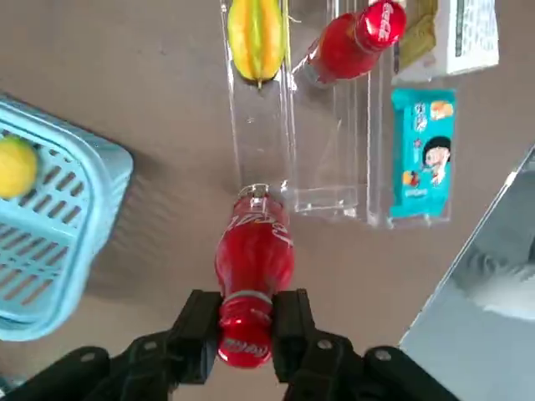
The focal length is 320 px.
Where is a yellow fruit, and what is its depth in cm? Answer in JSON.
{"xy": [257, 28], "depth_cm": 36.9}
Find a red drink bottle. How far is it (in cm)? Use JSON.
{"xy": [346, 52], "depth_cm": 24.6}
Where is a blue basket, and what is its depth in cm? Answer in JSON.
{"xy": [54, 227], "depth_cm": 48.7}
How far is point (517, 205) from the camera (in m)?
0.957
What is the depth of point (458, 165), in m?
0.491
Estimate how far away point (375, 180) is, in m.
0.325
